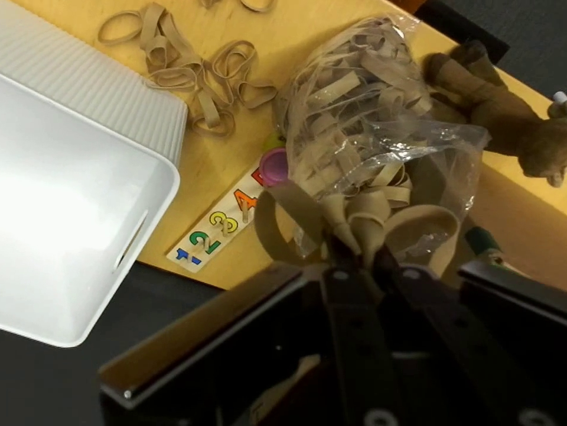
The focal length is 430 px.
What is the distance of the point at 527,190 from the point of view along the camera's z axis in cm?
60.6

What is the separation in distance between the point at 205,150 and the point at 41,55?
7.99 inches

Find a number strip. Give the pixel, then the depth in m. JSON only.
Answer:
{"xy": [221, 221], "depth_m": 0.589}

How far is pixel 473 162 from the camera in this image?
0.31 metres

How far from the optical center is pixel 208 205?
581 millimetres

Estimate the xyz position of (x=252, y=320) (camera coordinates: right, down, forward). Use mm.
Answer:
(-8, 26, 106)

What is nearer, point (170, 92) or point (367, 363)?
point (367, 363)

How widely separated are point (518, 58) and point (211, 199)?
45.56 inches

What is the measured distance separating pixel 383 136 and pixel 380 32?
16.4cm

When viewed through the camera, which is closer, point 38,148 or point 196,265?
point 38,148

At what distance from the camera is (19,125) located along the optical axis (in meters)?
0.50

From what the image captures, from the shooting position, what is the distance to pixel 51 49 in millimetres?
399

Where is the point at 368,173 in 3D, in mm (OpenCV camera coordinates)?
(58, -27, 296)

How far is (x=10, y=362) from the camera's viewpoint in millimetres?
507

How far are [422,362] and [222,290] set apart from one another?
1.955ft

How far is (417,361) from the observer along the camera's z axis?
0.314 feet

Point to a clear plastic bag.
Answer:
[351,88]

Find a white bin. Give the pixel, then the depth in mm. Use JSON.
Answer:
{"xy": [96, 88], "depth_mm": 392}

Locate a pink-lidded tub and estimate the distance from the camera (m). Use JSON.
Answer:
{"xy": [274, 166], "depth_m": 0.497}

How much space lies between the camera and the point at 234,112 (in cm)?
50.7

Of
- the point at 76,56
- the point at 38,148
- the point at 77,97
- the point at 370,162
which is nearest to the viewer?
the point at 370,162
